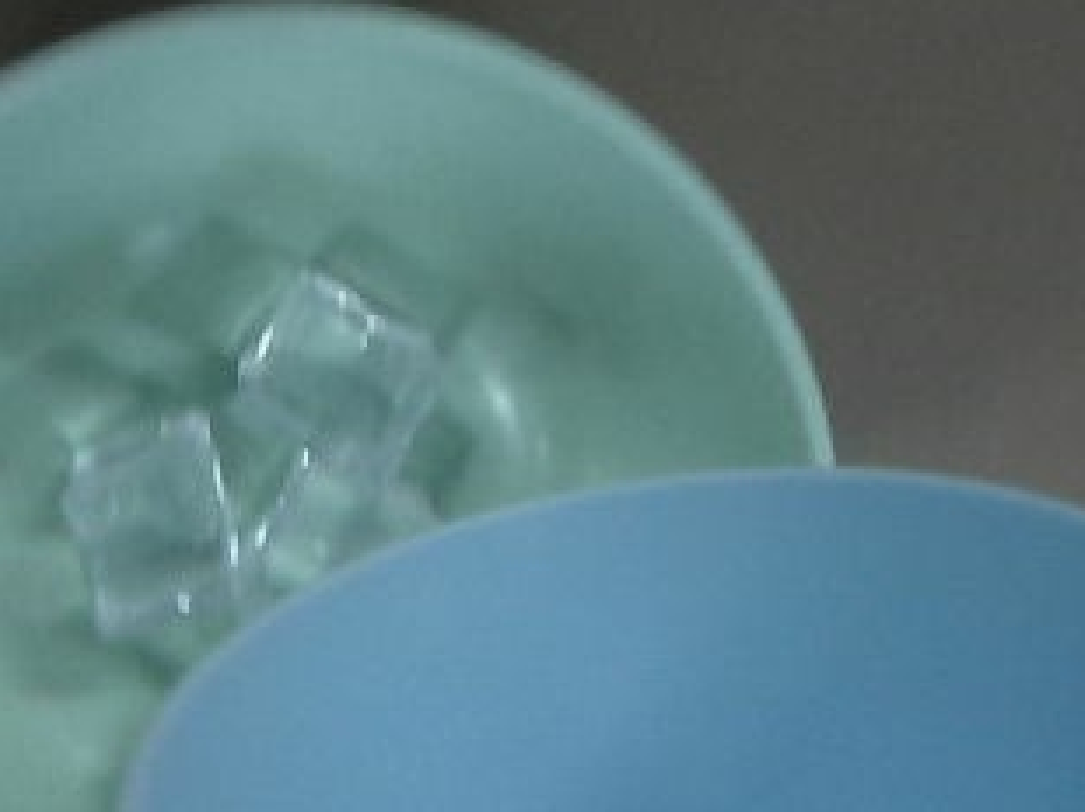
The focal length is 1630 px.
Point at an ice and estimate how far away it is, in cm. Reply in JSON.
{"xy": [141, 502], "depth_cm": 22.3}
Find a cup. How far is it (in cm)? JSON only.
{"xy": [796, 799], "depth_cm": 16.2}
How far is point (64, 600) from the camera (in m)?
0.222
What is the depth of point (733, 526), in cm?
17.1
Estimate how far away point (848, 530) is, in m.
0.172
